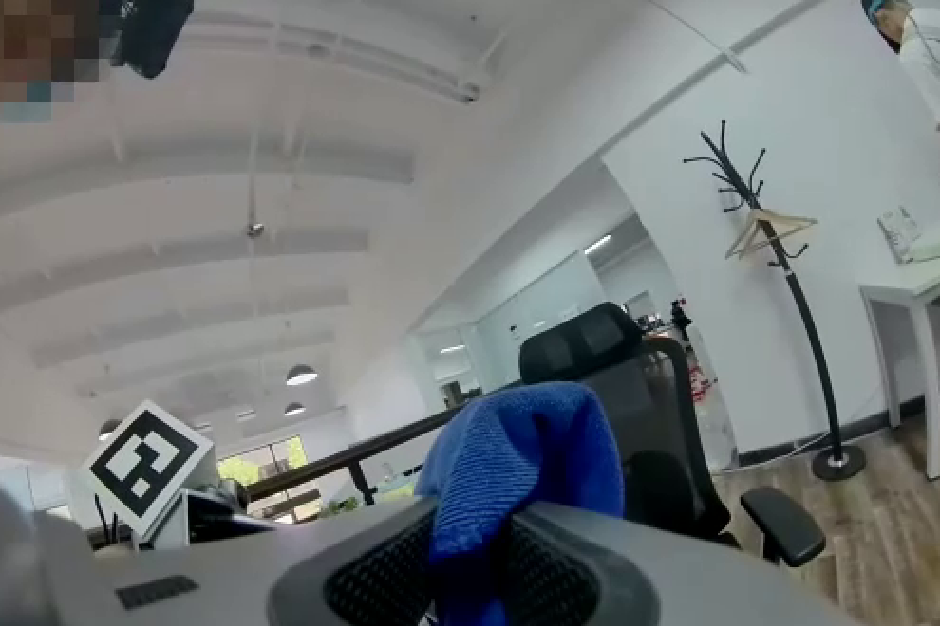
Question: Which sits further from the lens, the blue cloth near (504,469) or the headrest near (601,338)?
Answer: Farther: the headrest

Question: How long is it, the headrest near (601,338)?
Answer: It's about 0.349 meters long.

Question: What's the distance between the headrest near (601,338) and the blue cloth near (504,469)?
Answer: They're about 0.780 meters apart.

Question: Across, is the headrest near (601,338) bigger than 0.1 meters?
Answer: yes

